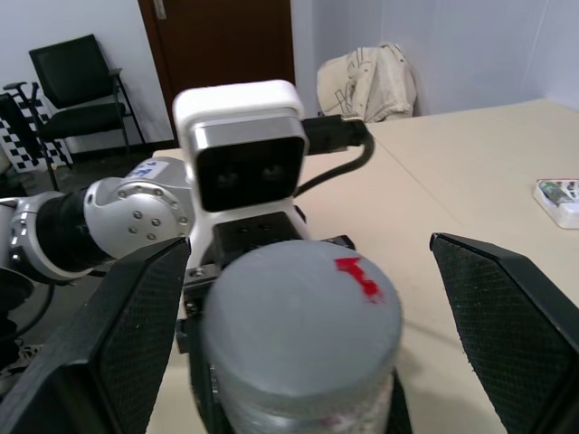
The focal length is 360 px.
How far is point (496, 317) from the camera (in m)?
0.07
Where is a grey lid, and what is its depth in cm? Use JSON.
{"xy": [296, 336], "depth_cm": 7.6}
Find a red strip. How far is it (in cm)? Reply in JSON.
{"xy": [346, 264], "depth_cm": 9.1}
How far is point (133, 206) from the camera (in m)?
0.21
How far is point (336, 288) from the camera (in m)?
0.09
